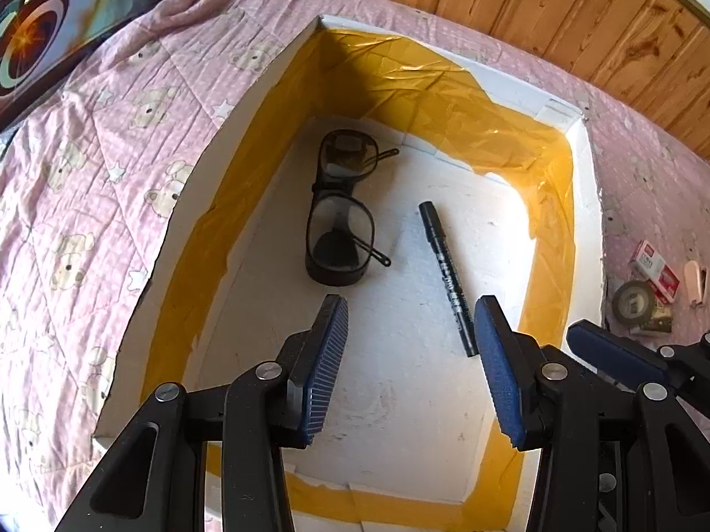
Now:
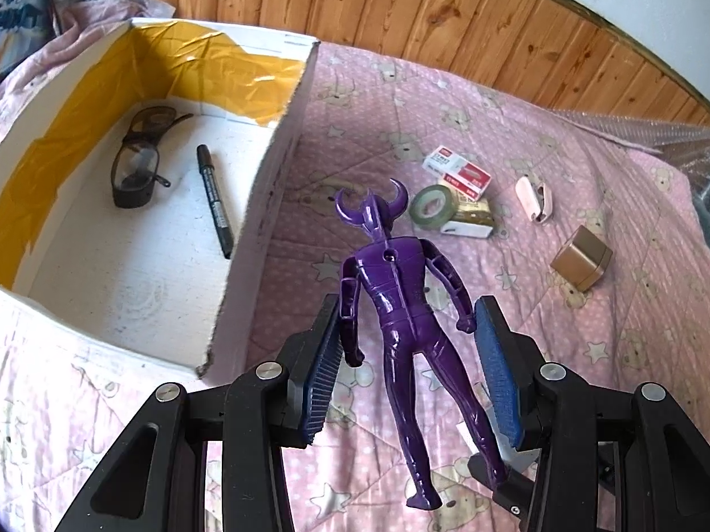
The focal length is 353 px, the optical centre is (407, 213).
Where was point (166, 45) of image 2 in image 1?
[373, 61]
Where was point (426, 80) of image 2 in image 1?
[615, 118]
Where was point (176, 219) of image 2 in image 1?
[397, 304]
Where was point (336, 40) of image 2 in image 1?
[527, 48]
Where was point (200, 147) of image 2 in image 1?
[424, 206]
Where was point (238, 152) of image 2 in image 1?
[459, 211]
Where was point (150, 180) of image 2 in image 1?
[366, 256]
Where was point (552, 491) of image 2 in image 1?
on the gripper
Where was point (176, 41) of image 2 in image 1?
[390, 61]
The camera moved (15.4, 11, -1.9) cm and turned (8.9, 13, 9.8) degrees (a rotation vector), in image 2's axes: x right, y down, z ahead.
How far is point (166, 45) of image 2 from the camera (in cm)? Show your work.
In image 1: (373, 61)
Lens distortion: too large to triangulate
Depth by eye ≈ 27.7 cm
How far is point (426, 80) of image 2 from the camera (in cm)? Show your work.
In image 1: (615, 118)
Lens distortion: too large to triangulate
Depth by eye ≈ 56.3 cm
